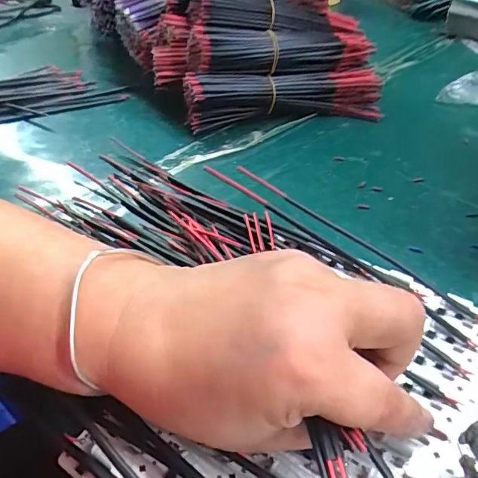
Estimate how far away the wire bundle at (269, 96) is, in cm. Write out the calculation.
Opposite edges: (185, 102), (380, 96)
Real size ≈ 18.9 cm
Apparent size = √((380 - 185)² + (102 - 96)²) = 195 px
Focal length ≈ 440 px
Distance from the camera = focal length · real size / apparent size = 440 · 18.9 / 195 = 42.6 cm
